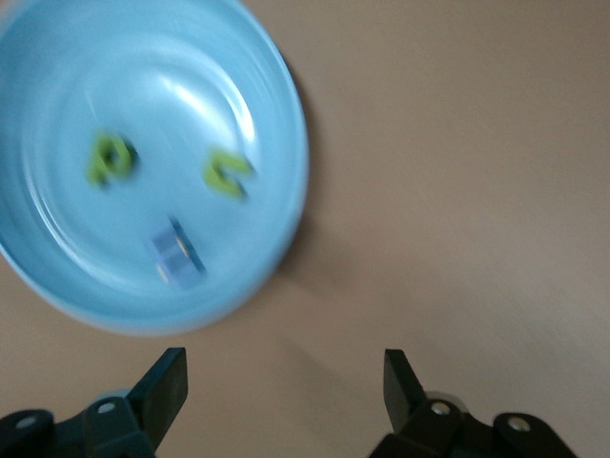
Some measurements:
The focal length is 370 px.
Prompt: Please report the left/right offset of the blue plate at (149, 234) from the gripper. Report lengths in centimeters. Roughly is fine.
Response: 9 left

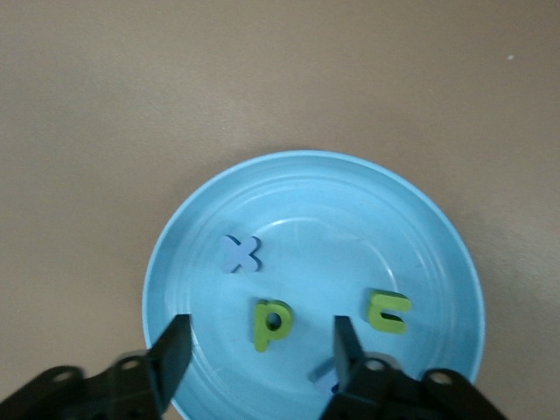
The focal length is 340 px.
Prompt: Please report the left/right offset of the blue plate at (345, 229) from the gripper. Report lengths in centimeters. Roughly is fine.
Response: 5 right

